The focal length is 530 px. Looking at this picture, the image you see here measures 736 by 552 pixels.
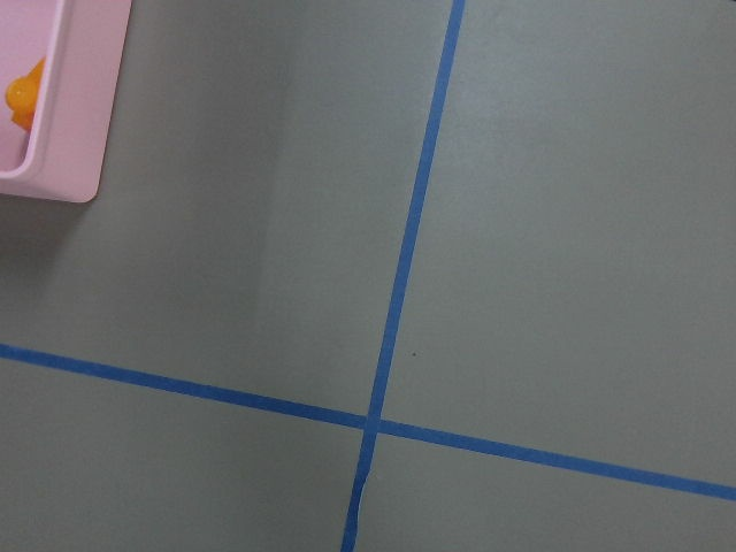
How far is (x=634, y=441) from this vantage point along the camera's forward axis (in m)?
0.405

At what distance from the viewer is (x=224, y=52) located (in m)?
0.421

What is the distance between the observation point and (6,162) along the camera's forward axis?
0.402 metres

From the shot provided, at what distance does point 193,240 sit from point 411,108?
0.199 meters

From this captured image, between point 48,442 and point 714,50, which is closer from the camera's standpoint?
point 48,442

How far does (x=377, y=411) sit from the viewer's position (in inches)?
15.64

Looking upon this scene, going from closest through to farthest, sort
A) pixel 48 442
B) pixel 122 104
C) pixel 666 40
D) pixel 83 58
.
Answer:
pixel 83 58
pixel 48 442
pixel 122 104
pixel 666 40

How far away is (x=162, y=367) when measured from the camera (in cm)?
39.3

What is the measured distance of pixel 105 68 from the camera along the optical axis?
387mm

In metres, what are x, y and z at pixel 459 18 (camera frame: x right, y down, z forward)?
(0.074, -0.209, 0.435)

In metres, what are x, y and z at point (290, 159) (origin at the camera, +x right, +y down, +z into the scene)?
(-0.062, -0.090, 0.414)

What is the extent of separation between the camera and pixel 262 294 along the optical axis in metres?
0.402

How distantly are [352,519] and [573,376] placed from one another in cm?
19.7

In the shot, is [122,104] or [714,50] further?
[714,50]

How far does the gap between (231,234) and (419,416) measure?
0.198 meters

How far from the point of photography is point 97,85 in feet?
1.241

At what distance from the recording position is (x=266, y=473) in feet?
1.273

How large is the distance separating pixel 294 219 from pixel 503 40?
8.83 inches

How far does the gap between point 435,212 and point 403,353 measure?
113 mm

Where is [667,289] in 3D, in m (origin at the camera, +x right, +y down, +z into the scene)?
(0.235, 0.012, 0.419)

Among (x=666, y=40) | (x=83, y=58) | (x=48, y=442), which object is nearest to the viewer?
(x=83, y=58)

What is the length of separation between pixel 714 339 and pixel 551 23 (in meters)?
0.286

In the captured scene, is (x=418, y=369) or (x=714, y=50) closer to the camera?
(x=418, y=369)
